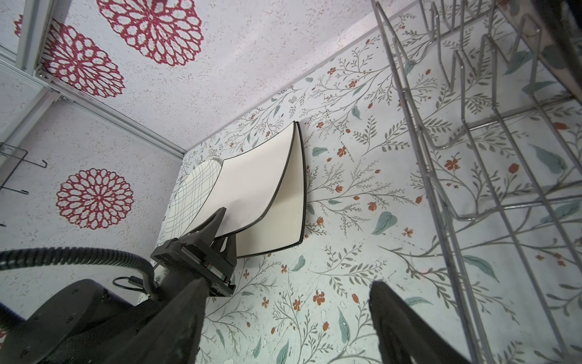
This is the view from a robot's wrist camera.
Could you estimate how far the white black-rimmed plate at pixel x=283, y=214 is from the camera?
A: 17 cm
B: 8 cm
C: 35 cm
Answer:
C
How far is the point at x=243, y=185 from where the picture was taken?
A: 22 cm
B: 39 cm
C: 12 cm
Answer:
B
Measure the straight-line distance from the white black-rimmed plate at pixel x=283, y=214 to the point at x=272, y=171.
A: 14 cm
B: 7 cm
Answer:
B
